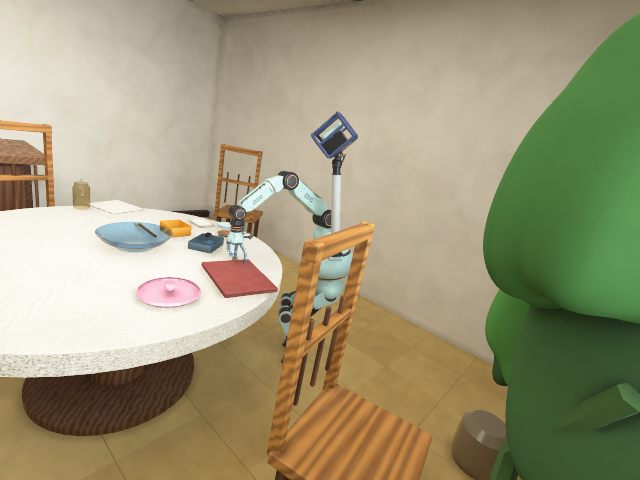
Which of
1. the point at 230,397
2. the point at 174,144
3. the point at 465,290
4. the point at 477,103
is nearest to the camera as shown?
the point at 230,397

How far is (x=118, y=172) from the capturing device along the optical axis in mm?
4300

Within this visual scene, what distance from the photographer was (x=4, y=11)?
3149 millimetres

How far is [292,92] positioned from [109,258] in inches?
118.49

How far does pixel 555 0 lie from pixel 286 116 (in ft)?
8.71

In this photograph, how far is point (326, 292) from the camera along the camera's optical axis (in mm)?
2183

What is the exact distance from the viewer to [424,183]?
3.04 metres

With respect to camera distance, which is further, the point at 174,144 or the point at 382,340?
the point at 174,144

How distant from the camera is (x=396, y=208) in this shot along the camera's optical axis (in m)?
3.25

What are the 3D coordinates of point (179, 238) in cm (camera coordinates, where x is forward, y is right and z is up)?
(206.4, -84.9, 0.9)

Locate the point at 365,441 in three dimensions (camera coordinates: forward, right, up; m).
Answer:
(1.252, 0.167, -0.738)

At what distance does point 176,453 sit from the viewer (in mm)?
1606

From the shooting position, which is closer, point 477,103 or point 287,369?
point 287,369

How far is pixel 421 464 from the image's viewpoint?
1203mm

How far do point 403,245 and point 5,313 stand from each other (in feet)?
9.19

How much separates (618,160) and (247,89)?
183.62 inches

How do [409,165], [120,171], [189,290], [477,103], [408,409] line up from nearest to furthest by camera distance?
[189,290], [408,409], [477,103], [409,165], [120,171]

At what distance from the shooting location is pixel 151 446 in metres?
1.62

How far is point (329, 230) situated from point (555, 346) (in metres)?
1.66

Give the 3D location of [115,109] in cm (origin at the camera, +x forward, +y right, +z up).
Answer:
(405.2, -242.6, 154.8)

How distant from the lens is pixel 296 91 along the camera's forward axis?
12.843 ft

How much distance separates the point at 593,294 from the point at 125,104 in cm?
486.0

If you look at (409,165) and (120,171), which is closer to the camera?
(409,165)
